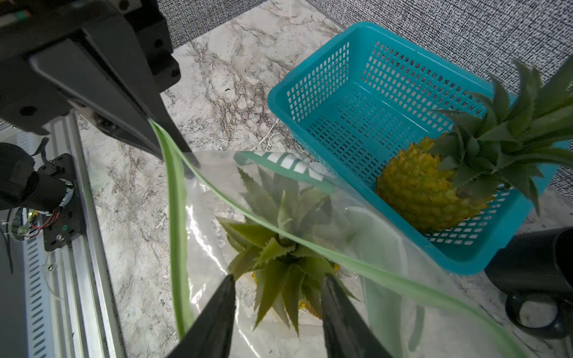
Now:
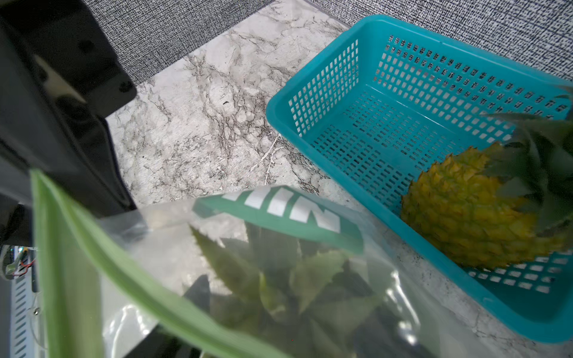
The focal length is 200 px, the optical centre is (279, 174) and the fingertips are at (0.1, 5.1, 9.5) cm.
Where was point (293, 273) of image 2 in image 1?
[295, 203]
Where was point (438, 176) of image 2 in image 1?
[402, 158]
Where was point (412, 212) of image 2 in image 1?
[382, 188]
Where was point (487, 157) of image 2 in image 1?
[434, 143]
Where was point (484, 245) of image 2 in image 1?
[429, 209]
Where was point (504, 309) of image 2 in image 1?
[438, 253]
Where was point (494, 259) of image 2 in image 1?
[437, 221]
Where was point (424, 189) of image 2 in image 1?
[392, 169]
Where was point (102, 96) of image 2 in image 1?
[161, 77]
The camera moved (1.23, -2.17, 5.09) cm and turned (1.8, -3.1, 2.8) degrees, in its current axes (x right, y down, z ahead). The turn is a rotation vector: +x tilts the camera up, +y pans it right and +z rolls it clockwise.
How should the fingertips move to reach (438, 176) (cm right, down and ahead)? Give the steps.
In image 1: (402, 158)
Lens distortion: small
Without the rotation = (402, 158) rotated by (-1.8, 3.1, -2.8) degrees = (416, 157)
Disparity in x = 416 − 438 = -22 px
Pixels from centre = 416 − 279 = 137 px
Depth = (focal length × move right − pixels from centre × move ahead) ÷ disparity = (200 × 1.23 − 137 × 5.09) ÷ (-22) = (246 − 697.33) ÷ (-22) = -451.33 ÷ (-22) = 20.5 cm
Right of the camera = (x − centre x) × depth ÷ focal length = (438 − 279) × 20.5 ÷ 200 = 16.3 cm
Down from the camera = (y − centre y) × depth ÷ focal length = (176 − 174) × 20.5 ÷ 200 = 0.2 cm
From the fingertips = (right, down, depth) − fingertips = (16.3, 0.2, 20.5) − (0.1, 5.1, 9.5) = (16.2, -4.9, 11.0) cm
Between the fingers? no
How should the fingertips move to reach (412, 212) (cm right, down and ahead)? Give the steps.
In image 1: (382, 188)
Lens distortion: small, but non-square pixels can throw off triangulation
Depth ≈ 24.4 cm
Right of the camera ≈ 16.3 cm
Down from the camera ≈ 4.4 cm
From the fingertips = (right, down, depth) − fingertips = (16.3, 4.4, 24.4) − (0.1, 5.1, 9.5) = (16.2, -0.7, 14.9) cm
Between the fingers? no
